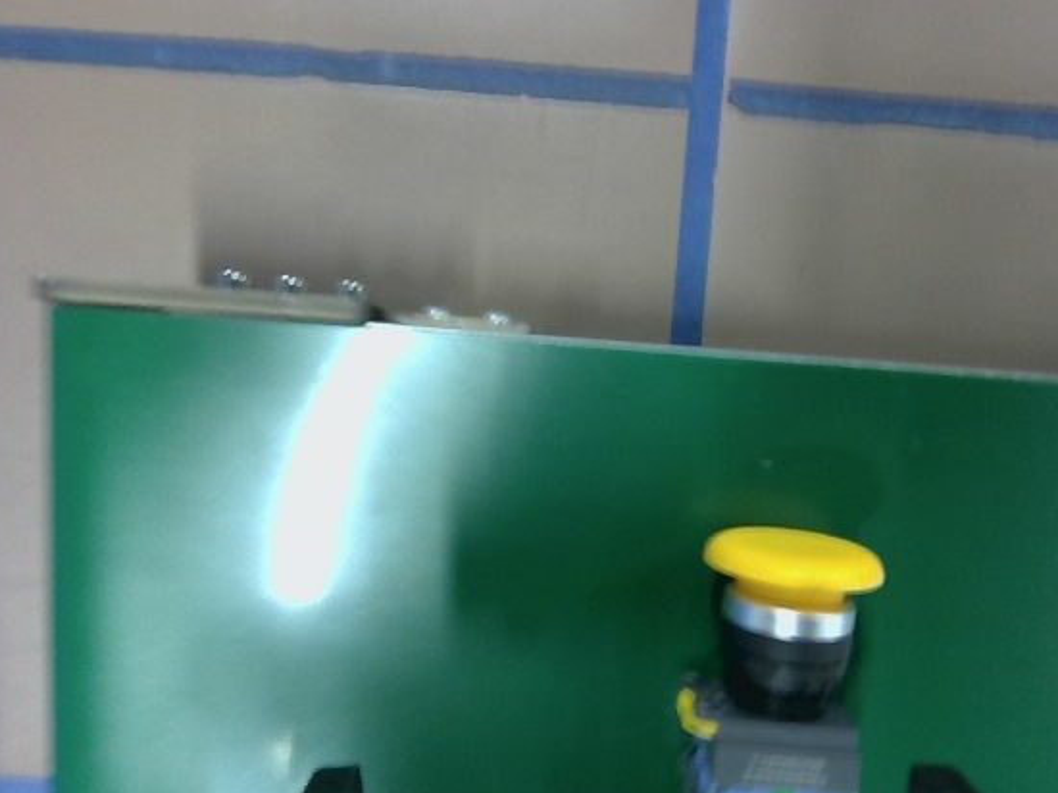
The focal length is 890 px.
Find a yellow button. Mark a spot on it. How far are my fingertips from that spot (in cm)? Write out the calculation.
Where the fingertips would meet: pixel (643, 782), depth ≈ 16.0 cm
Yellow button: pixel (806, 570), depth ≈ 21.6 cm
Ahead = object depth − fingertip depth = 21.6 − 16.0 = 5.6 cm
Right of the fingertips ≈ 4.4 cm
Down from the fingertips ≈ -3.1 cm
Distance = √(ahead² + right² + down²) = √(5.6² + 4.4² + (-3.1)²) = 7.8 cm
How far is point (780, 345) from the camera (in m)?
0.31
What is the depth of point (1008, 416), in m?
0.23
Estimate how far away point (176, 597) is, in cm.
23.5
